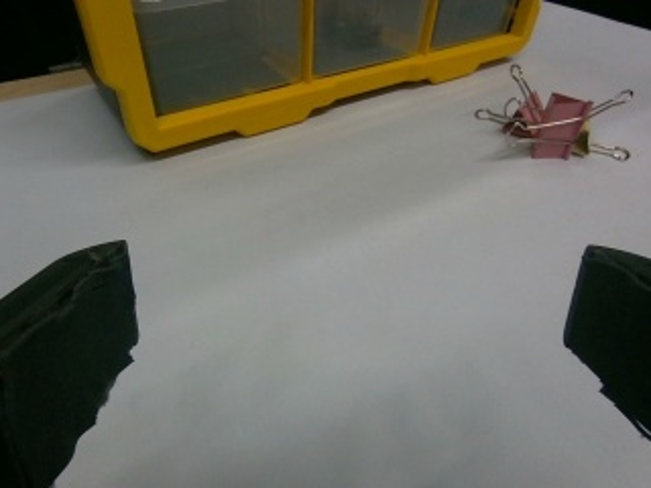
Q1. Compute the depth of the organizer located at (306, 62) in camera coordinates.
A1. Approximately 12.8 in.

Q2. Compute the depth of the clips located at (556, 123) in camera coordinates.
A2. Approximately 12.0 in.

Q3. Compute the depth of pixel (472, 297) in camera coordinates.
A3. Approximately 8.7 in.

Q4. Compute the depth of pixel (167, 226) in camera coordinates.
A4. Approximately 9.7 in.

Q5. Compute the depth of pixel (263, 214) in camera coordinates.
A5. Approximately 10.2 in.

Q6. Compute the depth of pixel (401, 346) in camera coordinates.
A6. Approximately 7.8 in.

